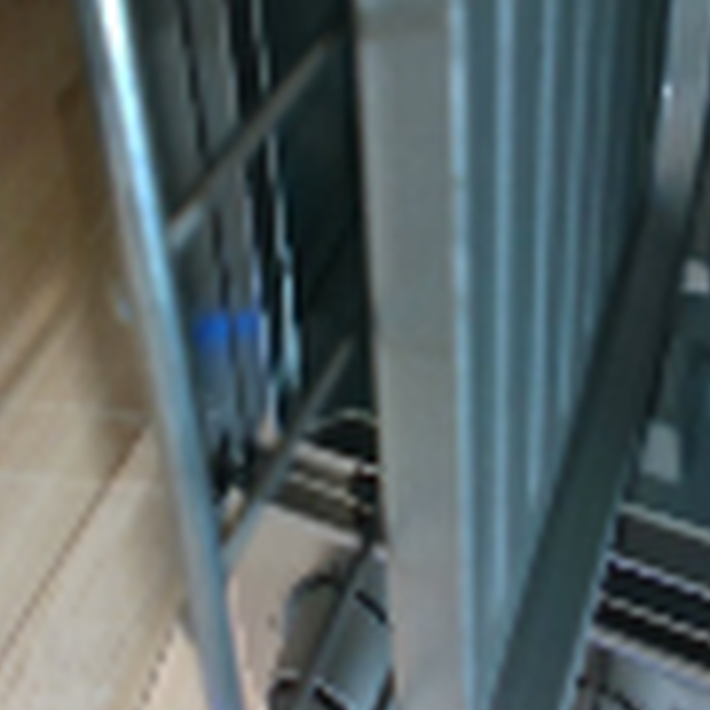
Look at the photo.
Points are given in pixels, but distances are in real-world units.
Q1. What's the distance between pixel column 82, row 587 and pixel column 130, row 508? A rough figure will do.
A1. 20 mm

Q2. What's the distance between pixel column 193, row 43 and pixel column 706, row 90? A rough figure will do.
A2. 141 mm

Q3. What's the distance between pixel column 90, row 185 and pixel column 122, row 690? A rough figure will do.
A3. 102 mm

Q4. Find the distance between pixel column 130, row 508 and the camera. A rough figure will do.
A4. 249 mm

Q5. How far off is pixel column 706, row 90 from whoever took this picture? A rough figure will do.
A5. 266 mm

